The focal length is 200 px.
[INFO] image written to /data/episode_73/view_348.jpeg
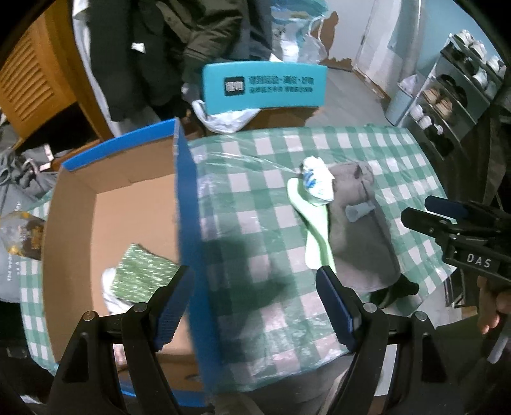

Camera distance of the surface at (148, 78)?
36.9 cm.

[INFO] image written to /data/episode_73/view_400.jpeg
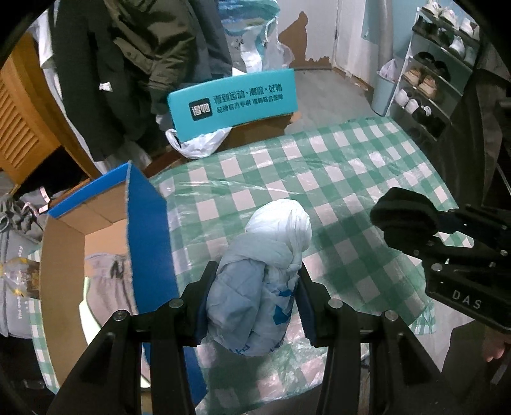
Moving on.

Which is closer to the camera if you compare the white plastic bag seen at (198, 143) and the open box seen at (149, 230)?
The open box.

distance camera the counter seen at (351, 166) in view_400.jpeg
34.7 cm.

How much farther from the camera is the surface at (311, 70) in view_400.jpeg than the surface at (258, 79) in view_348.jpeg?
94.4 cm.

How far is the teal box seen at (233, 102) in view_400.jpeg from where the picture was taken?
43.4 cm.

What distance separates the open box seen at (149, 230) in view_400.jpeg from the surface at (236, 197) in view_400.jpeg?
15.0 cm.

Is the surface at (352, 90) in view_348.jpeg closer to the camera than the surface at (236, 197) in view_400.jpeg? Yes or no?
No.

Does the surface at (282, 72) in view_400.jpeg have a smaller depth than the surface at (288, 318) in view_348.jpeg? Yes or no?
No.

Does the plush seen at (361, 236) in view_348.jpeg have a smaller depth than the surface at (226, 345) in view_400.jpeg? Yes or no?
No.

